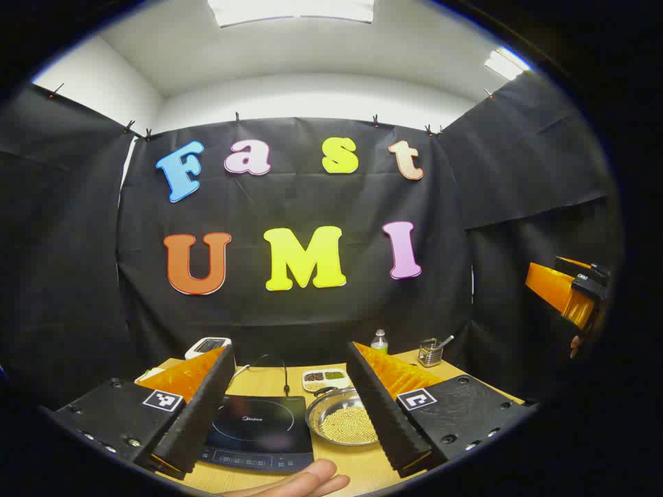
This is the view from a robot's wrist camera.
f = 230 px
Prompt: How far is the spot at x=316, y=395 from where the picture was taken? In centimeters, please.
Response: roughly 49.2 centimeters

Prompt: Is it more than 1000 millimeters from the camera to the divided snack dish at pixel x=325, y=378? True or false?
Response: false

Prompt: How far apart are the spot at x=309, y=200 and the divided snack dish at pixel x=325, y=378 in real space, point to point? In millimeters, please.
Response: roughly 781 millimeters

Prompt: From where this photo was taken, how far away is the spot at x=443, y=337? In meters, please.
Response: roughly 0.872 meters

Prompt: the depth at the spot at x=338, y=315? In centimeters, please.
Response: roughly 85.8 centimeters

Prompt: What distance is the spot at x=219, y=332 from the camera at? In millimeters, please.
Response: roughly 740 millimeters

